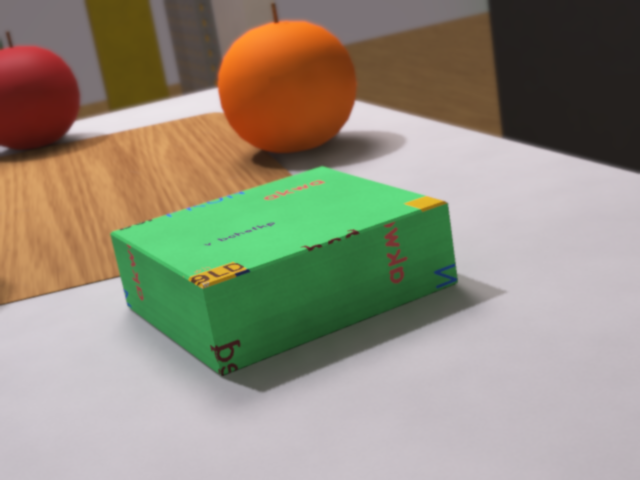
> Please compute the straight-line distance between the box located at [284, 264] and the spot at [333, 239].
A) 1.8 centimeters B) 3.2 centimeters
A
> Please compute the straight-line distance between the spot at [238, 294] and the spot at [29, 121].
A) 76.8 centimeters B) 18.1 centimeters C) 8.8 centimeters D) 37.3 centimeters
D
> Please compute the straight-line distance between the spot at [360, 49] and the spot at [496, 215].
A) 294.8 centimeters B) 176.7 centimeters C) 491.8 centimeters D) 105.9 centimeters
C
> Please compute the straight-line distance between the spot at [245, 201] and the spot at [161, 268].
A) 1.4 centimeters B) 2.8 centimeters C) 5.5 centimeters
C
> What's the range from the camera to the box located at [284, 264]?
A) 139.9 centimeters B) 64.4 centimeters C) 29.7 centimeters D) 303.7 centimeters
C
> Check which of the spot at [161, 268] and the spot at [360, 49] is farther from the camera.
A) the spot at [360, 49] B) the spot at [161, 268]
A
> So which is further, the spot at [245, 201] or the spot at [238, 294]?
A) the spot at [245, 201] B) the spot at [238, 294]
A
